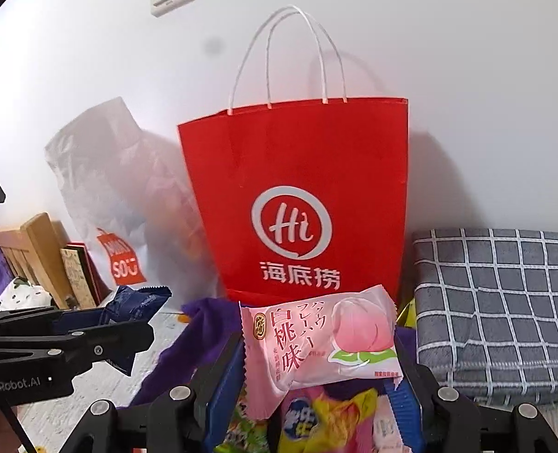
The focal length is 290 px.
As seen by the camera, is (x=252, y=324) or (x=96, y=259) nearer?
(x=252, y=324)

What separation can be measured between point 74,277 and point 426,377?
37.90 inches

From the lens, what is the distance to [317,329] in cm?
9.6

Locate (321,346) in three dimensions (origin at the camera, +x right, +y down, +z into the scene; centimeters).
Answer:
(1.4, 4.2, 9.2)

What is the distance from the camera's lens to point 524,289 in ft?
0.832

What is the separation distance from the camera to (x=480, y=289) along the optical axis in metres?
0.271

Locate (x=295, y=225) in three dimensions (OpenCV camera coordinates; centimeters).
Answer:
(1.7, -0.1, 28.5)

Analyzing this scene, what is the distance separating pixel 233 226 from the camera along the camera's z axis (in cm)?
31.7

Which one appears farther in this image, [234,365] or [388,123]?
[388,123]

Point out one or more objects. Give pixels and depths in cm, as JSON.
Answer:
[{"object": "purple cloth", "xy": [198, 335], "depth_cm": 34.3}, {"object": "pink peach-print snack packet", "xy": [318, 339], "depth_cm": 9.4}]

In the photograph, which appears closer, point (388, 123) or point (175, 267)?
point (388, 123)

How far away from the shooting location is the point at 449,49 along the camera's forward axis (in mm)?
255

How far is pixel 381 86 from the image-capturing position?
0.312 metres

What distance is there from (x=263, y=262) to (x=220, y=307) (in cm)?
10.1

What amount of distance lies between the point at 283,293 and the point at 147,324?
0.700 feet

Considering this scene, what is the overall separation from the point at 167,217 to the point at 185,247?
0.048m

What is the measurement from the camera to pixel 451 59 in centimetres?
26.0

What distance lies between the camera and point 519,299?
246mm
